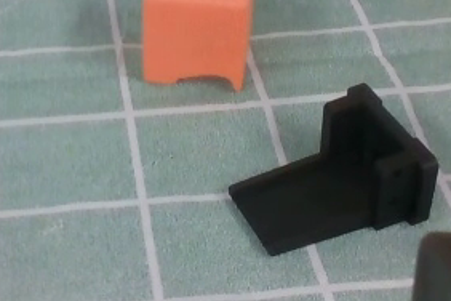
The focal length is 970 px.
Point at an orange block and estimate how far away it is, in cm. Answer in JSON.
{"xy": [199, 16], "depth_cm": 33.0}
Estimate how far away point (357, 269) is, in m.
0.286
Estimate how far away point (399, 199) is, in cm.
29.3
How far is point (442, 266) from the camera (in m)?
0.104
